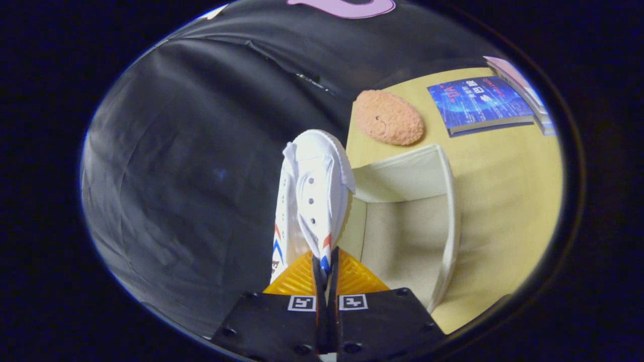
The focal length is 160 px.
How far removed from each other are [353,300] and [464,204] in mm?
265

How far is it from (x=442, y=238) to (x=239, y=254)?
0.52 meters

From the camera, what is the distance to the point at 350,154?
1.559 feet

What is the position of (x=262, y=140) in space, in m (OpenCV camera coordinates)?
(-0.201, -0.173, 0.477)

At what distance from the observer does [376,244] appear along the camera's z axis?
1.008 feet

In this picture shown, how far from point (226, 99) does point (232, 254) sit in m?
0.55

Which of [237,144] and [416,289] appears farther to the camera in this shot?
[237,144]

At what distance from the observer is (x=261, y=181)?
0.47 m

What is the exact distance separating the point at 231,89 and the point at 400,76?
62.8cm

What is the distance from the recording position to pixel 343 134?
0.66 m

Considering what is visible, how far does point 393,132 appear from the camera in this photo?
0.28 metres

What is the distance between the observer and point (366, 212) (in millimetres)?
347

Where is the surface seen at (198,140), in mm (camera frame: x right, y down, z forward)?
(-362, -154, 348)

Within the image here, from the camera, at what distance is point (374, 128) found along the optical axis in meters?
0.32

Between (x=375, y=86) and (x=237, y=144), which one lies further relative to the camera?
(x=375, y=86)

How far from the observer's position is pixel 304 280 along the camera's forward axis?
8.9 cm

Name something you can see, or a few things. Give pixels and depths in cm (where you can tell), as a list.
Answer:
- blue book [478,103]
- desk [503,201]
- fuzzy orange toy [388,117]: 28.3 cm
- white shoe [314,196]

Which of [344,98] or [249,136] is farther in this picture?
[344,98]
